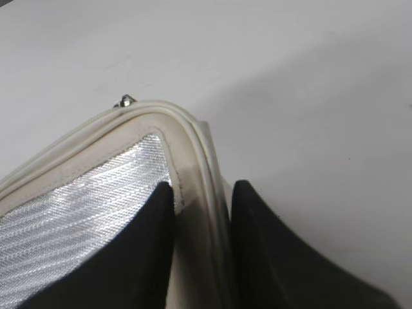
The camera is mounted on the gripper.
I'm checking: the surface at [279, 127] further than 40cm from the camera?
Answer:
Nope.
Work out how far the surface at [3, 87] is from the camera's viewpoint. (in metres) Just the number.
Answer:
0.407
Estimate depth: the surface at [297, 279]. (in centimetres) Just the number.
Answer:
6.3
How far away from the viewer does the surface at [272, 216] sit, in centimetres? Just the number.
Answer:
9.2
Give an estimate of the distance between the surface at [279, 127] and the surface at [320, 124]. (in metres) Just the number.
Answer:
0.029
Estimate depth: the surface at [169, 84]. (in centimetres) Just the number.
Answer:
30.9
